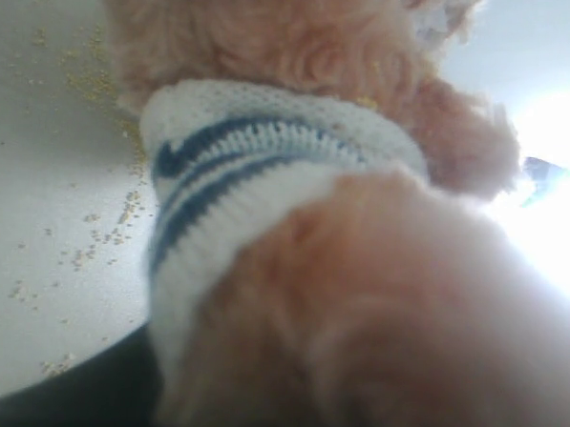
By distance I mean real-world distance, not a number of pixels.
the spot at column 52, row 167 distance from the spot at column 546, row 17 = 87 centimetres.
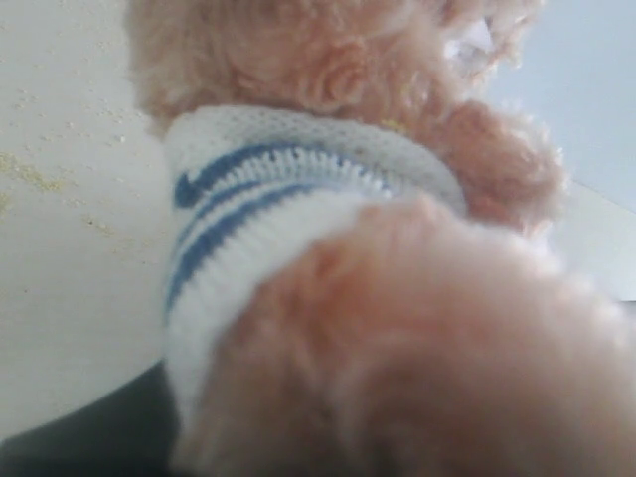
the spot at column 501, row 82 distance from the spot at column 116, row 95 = 45 centimetres.
